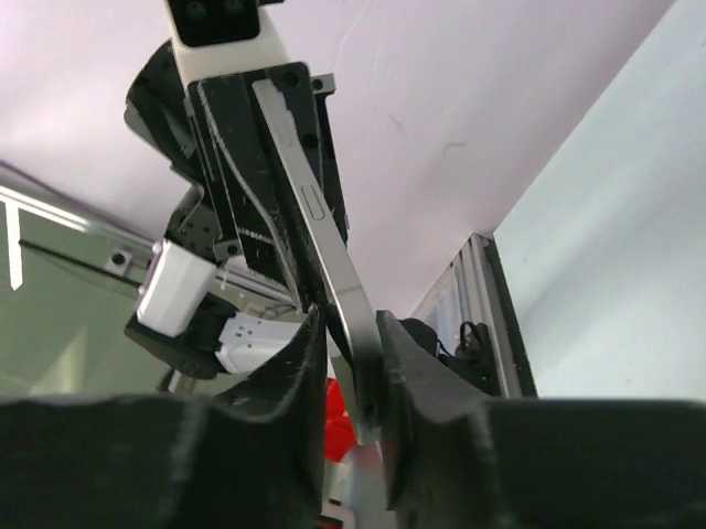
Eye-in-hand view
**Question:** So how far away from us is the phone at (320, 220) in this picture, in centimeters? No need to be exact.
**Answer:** 13 centimeters.

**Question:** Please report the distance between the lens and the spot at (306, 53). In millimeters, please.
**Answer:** 604 millimeters.

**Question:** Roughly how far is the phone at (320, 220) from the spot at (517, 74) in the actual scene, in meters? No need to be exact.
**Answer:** 0.57 meters.

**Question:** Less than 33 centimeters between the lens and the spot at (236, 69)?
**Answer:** Yes.

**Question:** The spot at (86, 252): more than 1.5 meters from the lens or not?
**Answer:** No.

